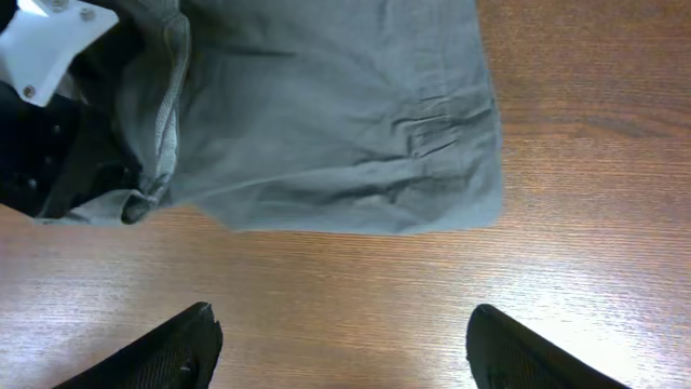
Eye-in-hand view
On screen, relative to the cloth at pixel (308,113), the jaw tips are lower.
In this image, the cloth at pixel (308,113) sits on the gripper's left.
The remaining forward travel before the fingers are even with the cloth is 20.7 cm.
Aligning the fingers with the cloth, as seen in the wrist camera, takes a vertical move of 1.3 cm up.
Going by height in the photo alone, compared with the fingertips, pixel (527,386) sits lower.
